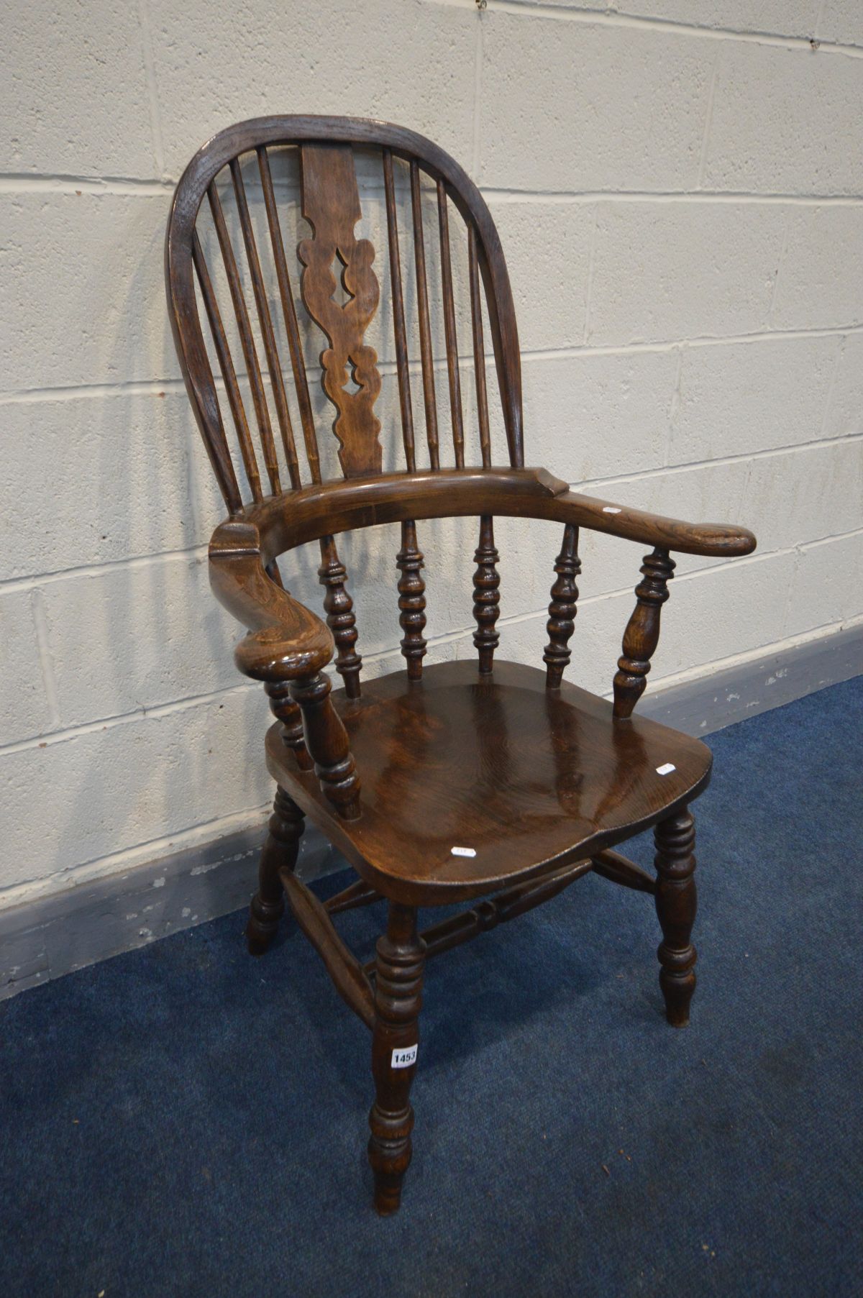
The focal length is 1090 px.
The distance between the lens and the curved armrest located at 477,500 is 1.39 meters.
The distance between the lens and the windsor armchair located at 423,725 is 1.35 meters.
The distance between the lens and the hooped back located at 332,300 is 1.32 meters.
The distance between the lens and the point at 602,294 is 1.63 meters.
